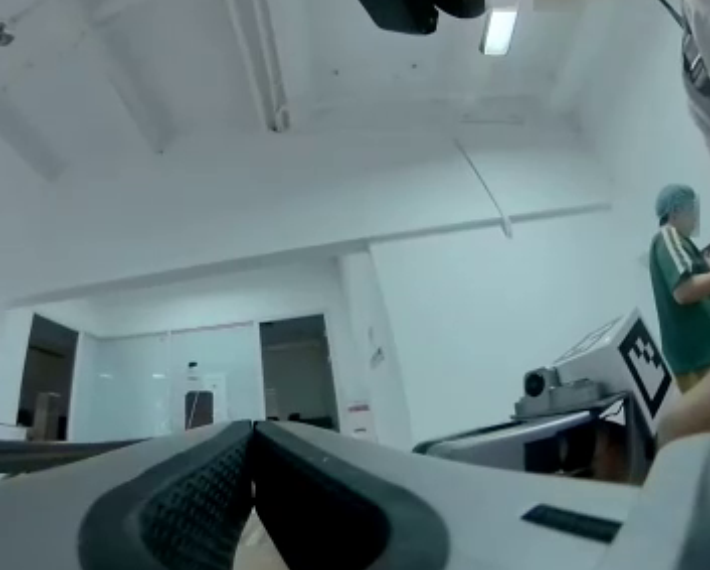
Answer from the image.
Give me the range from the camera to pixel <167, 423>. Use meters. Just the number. 3.36
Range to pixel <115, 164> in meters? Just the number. 2.54
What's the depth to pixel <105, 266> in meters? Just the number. 2.08
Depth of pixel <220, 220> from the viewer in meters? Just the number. 2.34
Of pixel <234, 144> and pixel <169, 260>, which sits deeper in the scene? pixel <234, 144>
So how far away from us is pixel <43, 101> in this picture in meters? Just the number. 1.63
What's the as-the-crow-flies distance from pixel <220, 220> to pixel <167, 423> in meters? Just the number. 2.99
